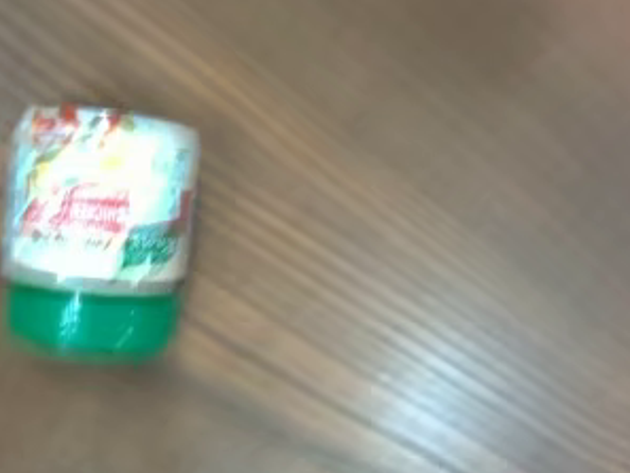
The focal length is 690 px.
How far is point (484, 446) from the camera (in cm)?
39.3
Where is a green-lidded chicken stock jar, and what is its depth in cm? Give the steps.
Pixel: (100, 160)
Edges: (86, 360), (107, 108)
Span in the image = sqrt((107 - 86)^2 + (360 - 108)^2) = 253 px
Real span: about 8.7 cm
Depth = focal length * real span / span in the image = 690 * 8.7 / 253 = 23.7 cm
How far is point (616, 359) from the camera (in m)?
0.416
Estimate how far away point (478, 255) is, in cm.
36.9
